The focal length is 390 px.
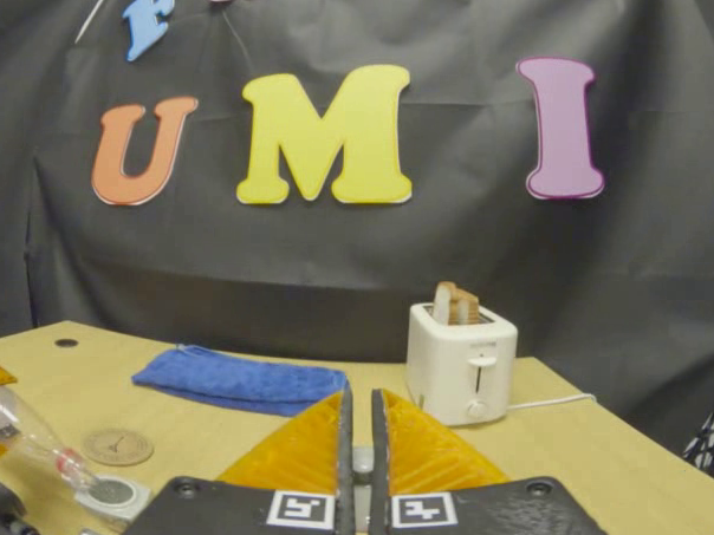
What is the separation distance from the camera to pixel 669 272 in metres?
0.528

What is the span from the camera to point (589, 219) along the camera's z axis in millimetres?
572

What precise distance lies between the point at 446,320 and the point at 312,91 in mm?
554

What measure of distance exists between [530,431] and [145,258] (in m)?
0.801

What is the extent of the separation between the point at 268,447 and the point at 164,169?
0.817 meters

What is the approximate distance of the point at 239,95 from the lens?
724mm

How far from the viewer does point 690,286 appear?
1.684ft

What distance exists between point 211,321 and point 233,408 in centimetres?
28.0

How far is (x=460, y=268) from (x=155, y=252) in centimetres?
62.4

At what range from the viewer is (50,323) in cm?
80.6

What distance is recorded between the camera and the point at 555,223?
59.3 cm

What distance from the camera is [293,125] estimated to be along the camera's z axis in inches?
27.28

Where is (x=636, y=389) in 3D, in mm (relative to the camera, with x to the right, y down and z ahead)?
(543, 296, 570)

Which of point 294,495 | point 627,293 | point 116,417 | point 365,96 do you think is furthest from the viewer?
point 365,96

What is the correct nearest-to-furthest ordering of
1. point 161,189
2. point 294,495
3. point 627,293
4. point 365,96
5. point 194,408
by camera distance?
1. point 294,495
2. point 194,408
3. point 627,293
4. point 365,96
5. point 161,189

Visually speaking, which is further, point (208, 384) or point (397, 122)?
point (397, 122)

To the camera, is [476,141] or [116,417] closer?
[116,417]

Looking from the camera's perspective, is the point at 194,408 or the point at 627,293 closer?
the point at 194,408

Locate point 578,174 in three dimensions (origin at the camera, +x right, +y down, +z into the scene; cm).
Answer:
(38.3, -17.2, 55.9)

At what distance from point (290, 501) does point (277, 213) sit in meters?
0.674

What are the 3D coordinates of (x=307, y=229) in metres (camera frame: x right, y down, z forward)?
(-0.091, -0.078, 0.696)

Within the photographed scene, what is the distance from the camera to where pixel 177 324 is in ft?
2.490

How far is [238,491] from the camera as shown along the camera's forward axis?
0.235 feet
